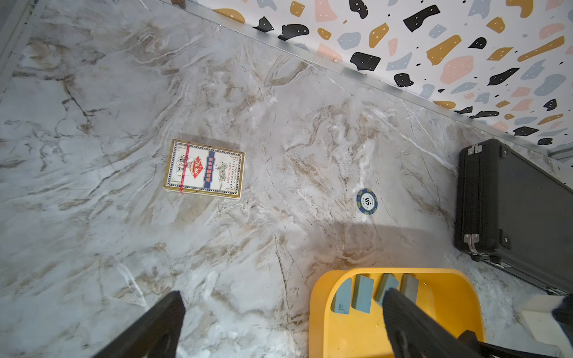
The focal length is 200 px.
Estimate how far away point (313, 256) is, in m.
0.287
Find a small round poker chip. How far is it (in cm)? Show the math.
Location: (366, 201)
Edges: (362, 189), (371, 214)
Size in the image = √((371 - 362)² + (214 - 189)²) = 27 px
Physical size ≈ 4.1 cm
Depth = focal length · physical size / size in the image = 200 · 4.1 / 27 = 30.4 cm
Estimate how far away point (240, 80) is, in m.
0.306
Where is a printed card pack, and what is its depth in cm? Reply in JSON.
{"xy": [205, 169], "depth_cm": 24.7}
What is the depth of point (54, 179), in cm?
21.7
